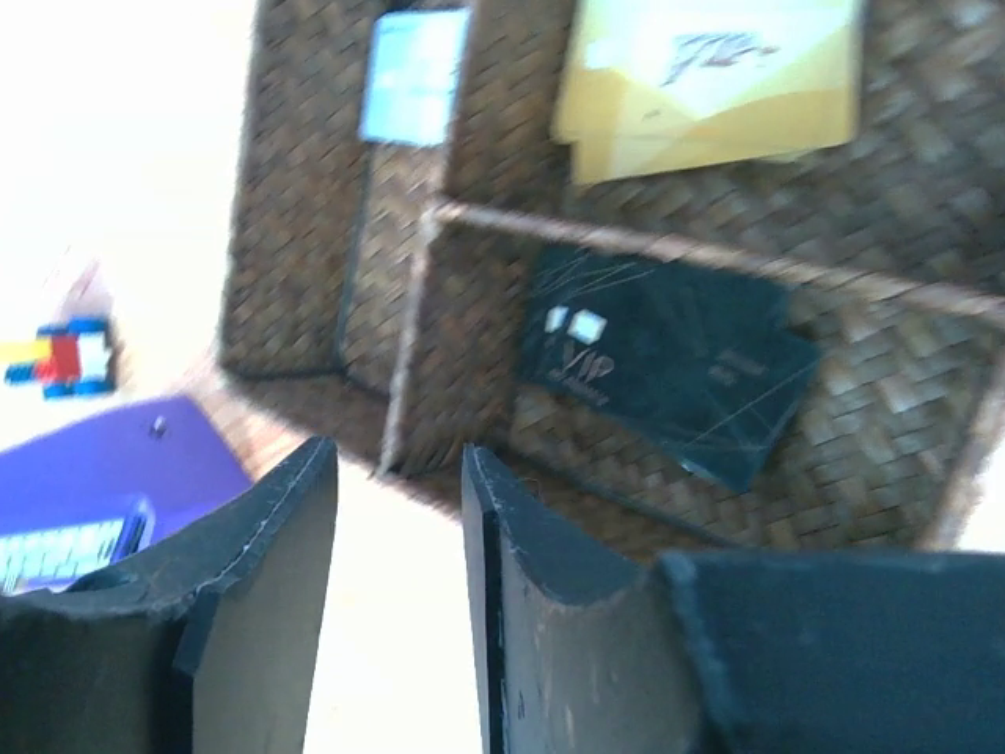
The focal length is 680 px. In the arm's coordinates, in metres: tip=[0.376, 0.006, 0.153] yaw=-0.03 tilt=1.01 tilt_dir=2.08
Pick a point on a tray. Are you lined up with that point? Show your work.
Tray: at (299, 189)
Where the gripper would land if lowered straight down: (627, 405)
Gap right in the image ≈ -0.140 m
Gap up in the image ≈ 0.092 m
Image right, in the arm's axes = (cos(yaw), sin(yaw)) = (cos(-0.03), sin(-0.03)) = (1.000, -0.030)
Image up, in the arm's axes = (-sin(yaw), cos(yaw)) = (0.030, 1.000)
Move = gap right × image right + gap up × image up = -0.140 × (1.000, -0.030) + 0.092 × (0.030, 1.000) = (-0.137, 0.096) m
New position = tip + move = (0.376, 0.006) + (-0.137, 0.096) = (0.239, 0.102) m
Length of the move = √((-0.137)² + 0.096²) = 0.167 m
Lined up (within 0.02 m)? 0.167 ≥ 0.02, so no
